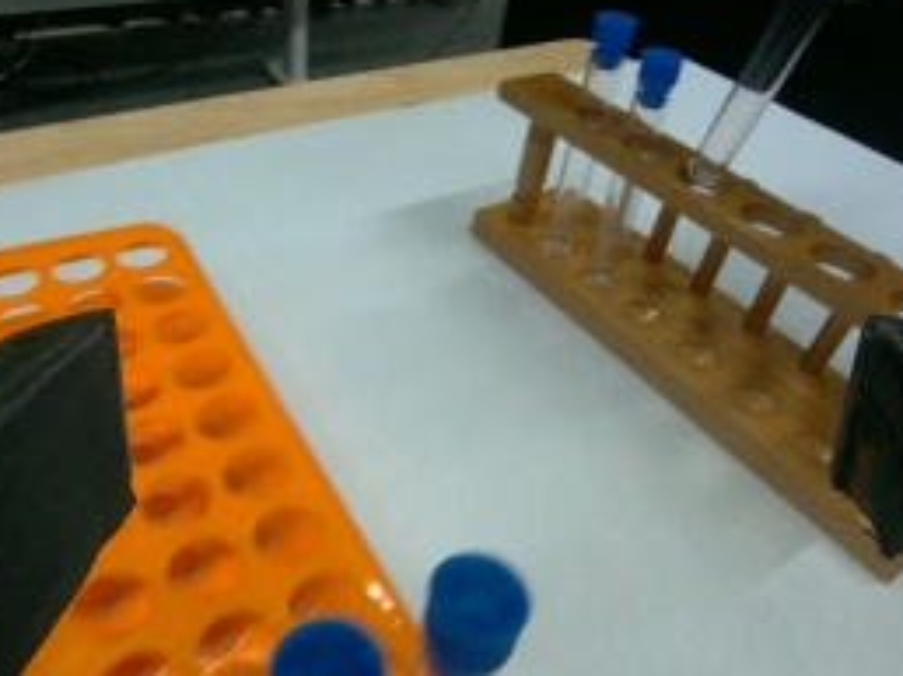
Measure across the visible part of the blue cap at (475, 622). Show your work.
Physical size ≈ 1.4 cm
Edge pixels: (430, 616), (520, 628)
Apparent size = √((520 − 430)² + (628 − 616)²) = 91 px
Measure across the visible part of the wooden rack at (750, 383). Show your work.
Physical size ≈ 9.0 cm
Edge pixels: (692, 413), (808, 214)
Apparent size = √((808 − 692)² + (413 − 214)²) = 230 px
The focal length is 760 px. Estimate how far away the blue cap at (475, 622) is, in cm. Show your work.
Depth = focal length × physical size / apparent size = 760 × 1.4 / 91 = 11.7 cm
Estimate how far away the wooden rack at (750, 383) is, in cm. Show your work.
Depth = focal length × physical size / apparent size = 760 × 9.0 / 230 = 29.7 cm
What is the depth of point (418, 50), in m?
2.279
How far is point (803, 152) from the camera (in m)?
0.529
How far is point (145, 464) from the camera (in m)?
0.212
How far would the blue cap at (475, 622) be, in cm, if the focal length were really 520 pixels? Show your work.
Depth = focal length × physical size / apparent size = 520 × 1.4 / 91 = 8.0 cm
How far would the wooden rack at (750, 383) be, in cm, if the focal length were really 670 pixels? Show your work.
Depth = focal length × physical size / apparent size = 670 × 9.0 / 230 = 26.2 cm
